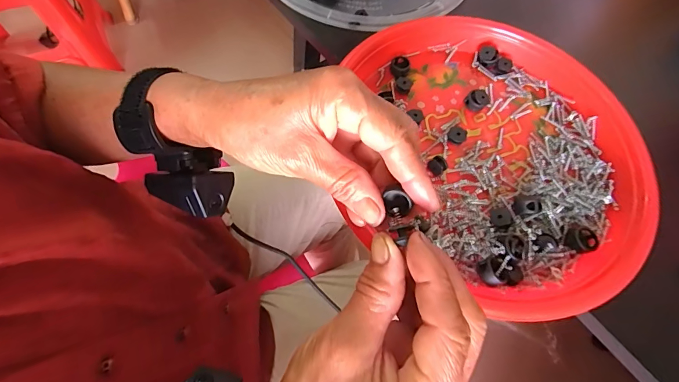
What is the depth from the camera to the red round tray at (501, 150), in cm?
28.9
